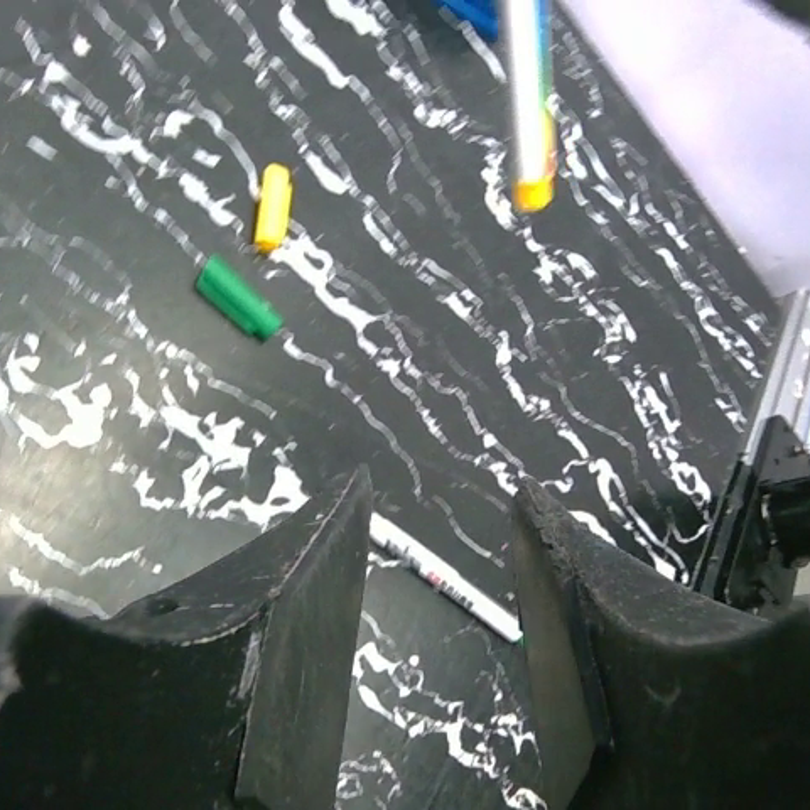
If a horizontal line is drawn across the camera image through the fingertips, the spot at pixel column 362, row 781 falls below it.
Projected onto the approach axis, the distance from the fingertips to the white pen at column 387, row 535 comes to 68 mm.
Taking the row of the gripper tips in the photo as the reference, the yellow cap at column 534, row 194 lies above it.
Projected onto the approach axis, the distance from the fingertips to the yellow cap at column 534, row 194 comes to 62 mm.
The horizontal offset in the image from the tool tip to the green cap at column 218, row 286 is 98 mm to the left.
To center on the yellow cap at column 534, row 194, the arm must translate right.
